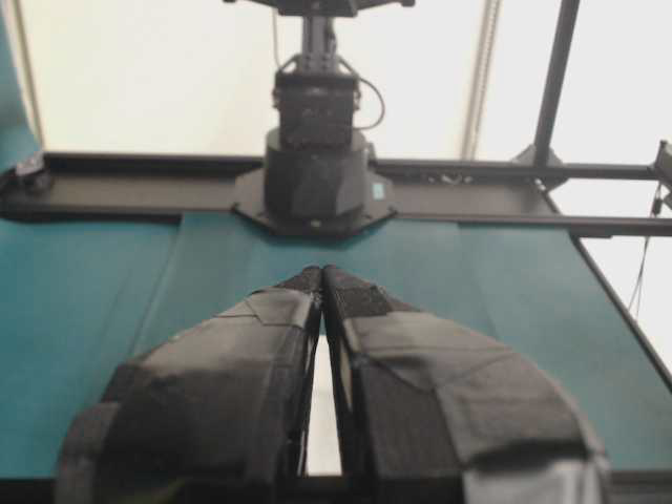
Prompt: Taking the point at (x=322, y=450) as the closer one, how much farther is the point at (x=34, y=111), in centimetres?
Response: 100.5cm

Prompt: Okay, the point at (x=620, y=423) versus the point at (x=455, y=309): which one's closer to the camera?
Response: the point at (x=620, y=423)

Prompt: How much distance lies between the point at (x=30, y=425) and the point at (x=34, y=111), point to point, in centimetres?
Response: 114.7cm

